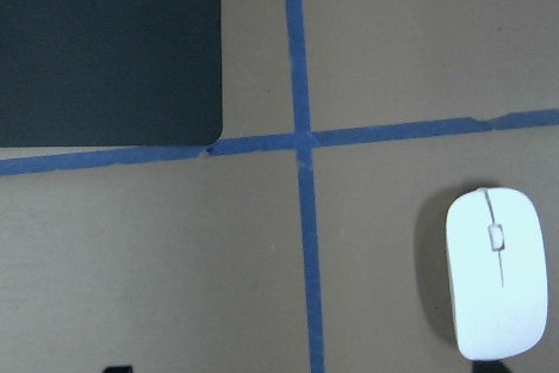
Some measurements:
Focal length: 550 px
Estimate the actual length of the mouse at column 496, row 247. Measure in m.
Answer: 0.105 meters
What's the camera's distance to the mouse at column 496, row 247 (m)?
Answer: 0.326 meters
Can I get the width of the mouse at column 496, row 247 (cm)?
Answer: 5.8 centimeters
